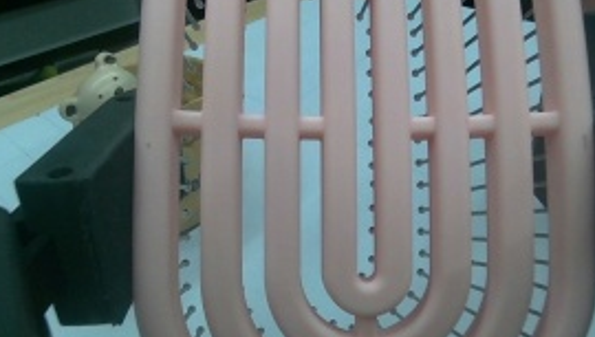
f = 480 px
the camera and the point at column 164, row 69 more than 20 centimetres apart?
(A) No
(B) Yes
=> (A)
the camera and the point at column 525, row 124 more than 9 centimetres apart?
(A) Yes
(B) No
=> (B)
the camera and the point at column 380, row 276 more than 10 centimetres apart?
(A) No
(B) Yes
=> (A)
